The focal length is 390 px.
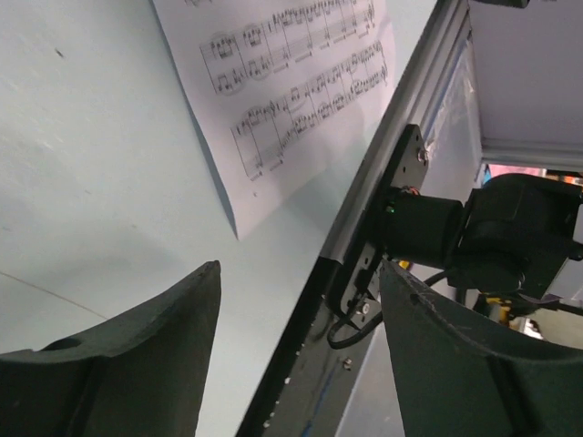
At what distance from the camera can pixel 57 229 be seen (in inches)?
5.85

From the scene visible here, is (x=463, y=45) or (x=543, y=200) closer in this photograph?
(x=543, y=200)

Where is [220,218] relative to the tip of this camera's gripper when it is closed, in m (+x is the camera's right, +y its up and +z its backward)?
(-0.042, 0.018, -0.063)

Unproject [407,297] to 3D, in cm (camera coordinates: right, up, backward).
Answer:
(3.3, -2.2, -10.7)

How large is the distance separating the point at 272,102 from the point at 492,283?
205 mm

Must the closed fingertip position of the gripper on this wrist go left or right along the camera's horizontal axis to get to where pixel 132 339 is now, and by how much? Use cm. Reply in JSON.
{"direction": "left", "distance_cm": 3.5}

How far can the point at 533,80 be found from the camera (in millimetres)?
509

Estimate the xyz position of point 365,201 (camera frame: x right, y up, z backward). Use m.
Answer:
(0.064, 0.015, -0.331)

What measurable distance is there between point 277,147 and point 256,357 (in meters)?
0.137

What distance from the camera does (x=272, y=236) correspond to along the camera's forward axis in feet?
0.818

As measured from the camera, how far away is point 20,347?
0.146 metres

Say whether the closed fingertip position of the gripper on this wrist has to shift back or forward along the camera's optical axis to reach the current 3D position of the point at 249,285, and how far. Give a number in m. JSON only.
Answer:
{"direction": "forward", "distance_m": 0.091}

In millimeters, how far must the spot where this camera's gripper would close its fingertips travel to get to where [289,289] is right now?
128

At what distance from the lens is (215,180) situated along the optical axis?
20.5cm

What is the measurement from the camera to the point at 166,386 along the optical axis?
0.089 m

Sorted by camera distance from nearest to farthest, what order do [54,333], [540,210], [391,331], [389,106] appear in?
[391,331]
[54,333]
[540,210]
[389,106]

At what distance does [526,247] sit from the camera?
261mm

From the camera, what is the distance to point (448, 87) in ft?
1.484

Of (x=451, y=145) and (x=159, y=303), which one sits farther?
(x=451, y=145)

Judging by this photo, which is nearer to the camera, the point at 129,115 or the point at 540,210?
the point at 129,115

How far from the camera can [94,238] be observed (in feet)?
0.526

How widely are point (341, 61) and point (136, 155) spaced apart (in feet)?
0.550

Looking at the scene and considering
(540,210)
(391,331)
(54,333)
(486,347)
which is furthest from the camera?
(540,210)

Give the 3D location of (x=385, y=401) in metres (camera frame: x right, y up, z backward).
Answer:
(0.114, -0.218, -0.462)

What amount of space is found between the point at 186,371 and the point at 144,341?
0.031m

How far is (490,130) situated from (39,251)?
0.649m

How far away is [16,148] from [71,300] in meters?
0.061
